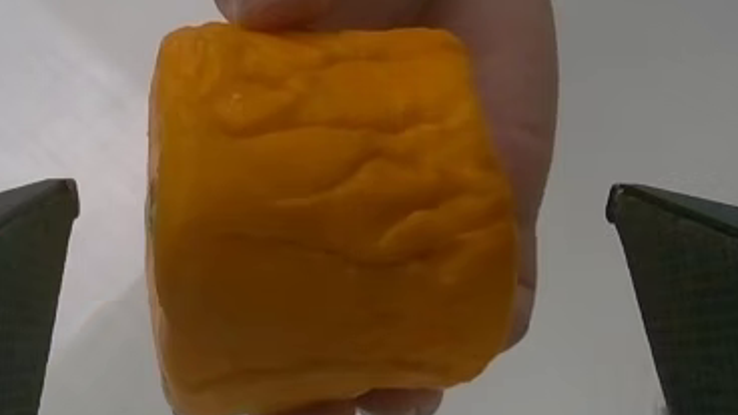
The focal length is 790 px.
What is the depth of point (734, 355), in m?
0.08
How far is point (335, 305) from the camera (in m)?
0.10
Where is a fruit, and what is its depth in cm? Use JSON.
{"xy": [323, 211], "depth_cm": 10.0}
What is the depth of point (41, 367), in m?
0.09
